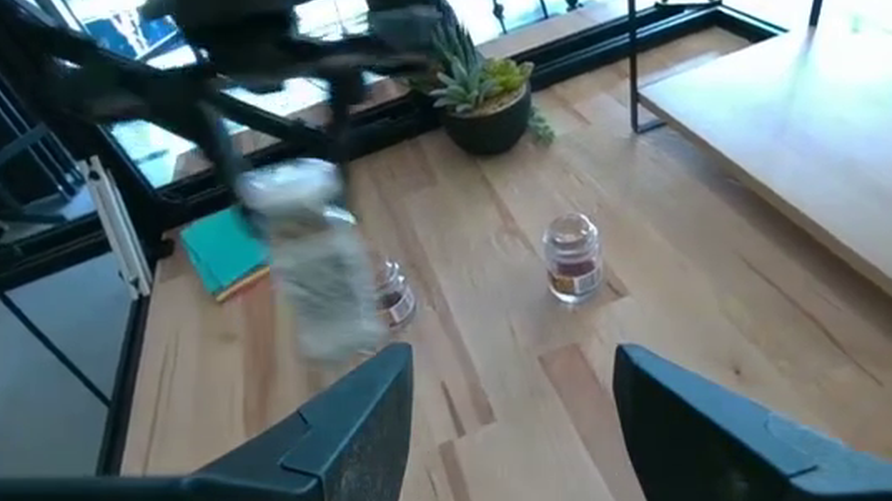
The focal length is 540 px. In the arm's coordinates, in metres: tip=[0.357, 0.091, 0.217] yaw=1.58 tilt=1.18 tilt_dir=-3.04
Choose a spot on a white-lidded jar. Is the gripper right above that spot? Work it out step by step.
White-lidded jar: pixel (287, 190)
Going straight down, the gripper lands: below the picture
Error right in the picture ≈ -0.116 m
Error up in the picture ≈ 0.162 m
Picture right, in the arm's axes = (cos(yaw), sin(yaw)) = (cos(1.58), sin(1.58)) = (-0.009, 1.000)
Picture up, in the arm's axes = (-sin(yaw), cos(yaw)) = (-1.000, -0.009)
Move = error right × picture right + error up × picture up = -0.116 × (-0.009, 1.000) + 0.162 × (-1.000, -0.009) = (-0.161, -0.117) m
Target = tip + move = (0.357, 0.091) + (-0.161, -0.117) = (0.196, -0.026) m
Length of the move = √((-0.161)² + (-0.117)²) = 0.199 m
Lined up (within 0.02 m)? 0.199 ≥ 0.02, so no
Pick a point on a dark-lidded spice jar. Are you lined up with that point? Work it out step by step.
Dark-lidded spice jar: pixel (573, 237)
Going straight down, the gripper lands: below the picture
Error right in the picture ≈ 0.027 m
Error up in the picture ≈ 0.226 m
Picture right, in the arm's axes = (cos(yaw), sin(yaw)) = (cos(1.58), sin(1.58)) = (-0.009, 1.000)
Picture up, in the arm's axes = (-sin(yaw), cos(yaw)) = (-1.000, -0.009)
Move = error right × picture right + error up × picture up = 0.027 × (-0.009, 1.000) + 0.226 × (-1.000, -0.009) = (-0.226, 0.025) m
Target = tip + move = (0.357, 0.091) + (-0.226, 0.025) = (0.131, 0.116) m
Length of the move = √((-0.226)² + 0.025²) = 0.227 m
Lined up (within 0.02 m)? 0.227 ≥ 0.02, so no
